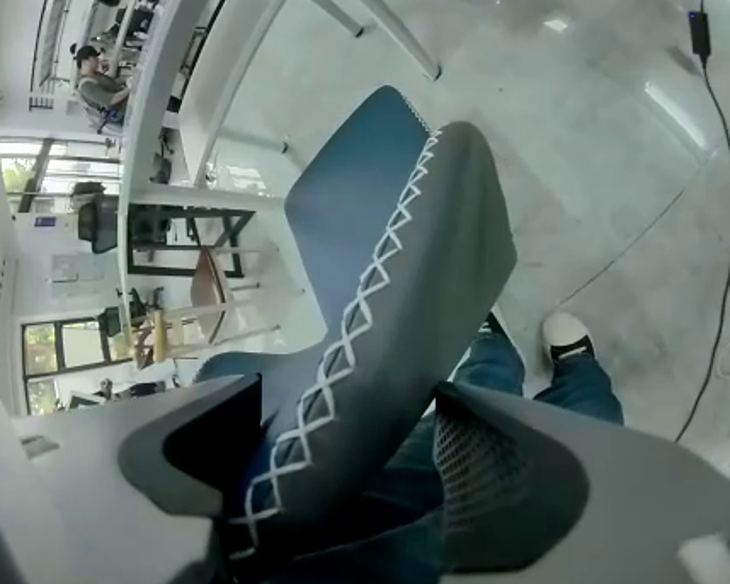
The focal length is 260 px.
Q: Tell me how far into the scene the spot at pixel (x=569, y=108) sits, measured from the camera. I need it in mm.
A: 497 millimeters
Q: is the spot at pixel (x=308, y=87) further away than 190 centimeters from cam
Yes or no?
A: no
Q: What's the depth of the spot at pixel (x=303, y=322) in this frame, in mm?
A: 1305 millimeters
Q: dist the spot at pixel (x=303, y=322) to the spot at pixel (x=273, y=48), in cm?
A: 169.6 centimeters
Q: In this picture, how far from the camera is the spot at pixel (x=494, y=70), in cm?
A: 58.0 centimeters
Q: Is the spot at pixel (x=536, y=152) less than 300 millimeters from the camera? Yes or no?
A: no
